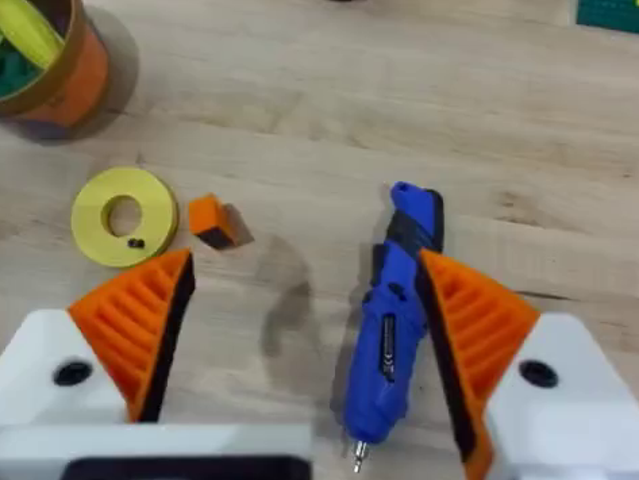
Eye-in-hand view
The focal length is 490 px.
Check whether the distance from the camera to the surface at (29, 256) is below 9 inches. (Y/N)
N.
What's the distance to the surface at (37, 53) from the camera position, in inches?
Roughly 15.0 inches.
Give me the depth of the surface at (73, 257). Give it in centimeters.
Roughly 42.8 centimeters.
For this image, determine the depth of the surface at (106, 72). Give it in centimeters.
Roughly 42.9 centimeters.
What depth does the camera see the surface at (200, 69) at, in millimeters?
Roughly 456 millimeters.
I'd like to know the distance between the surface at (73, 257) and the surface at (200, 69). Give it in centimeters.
Roughly 20.7 centimeters.
